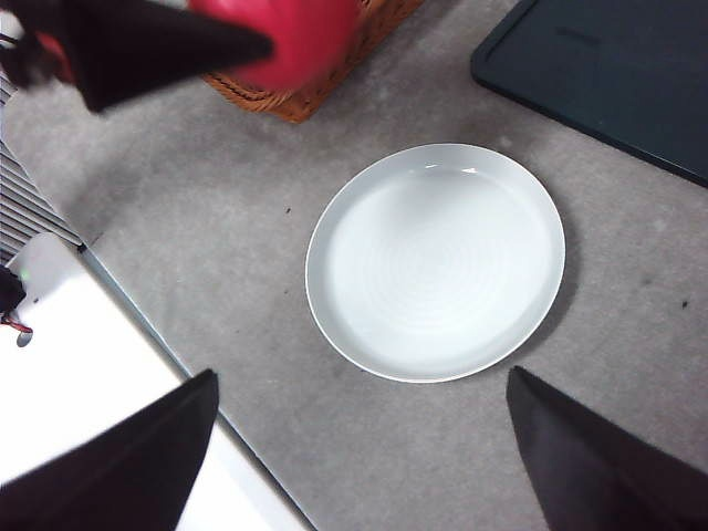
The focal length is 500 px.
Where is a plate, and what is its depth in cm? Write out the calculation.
Position in the image: (434, 260)
Edge pixels: (305, 263), (564, 263)
Size in pixels = 564 − 305 = 259 px
Physical size ≈ 18.5 cm
Distance = focal length × physical size / size in pixels = 500 × 18.5 / 259 = 35.7 cm
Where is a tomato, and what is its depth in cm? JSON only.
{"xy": [290, 38], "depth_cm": 23.1}
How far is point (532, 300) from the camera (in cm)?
32.7
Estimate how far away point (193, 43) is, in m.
0.22
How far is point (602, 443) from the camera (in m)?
0.09
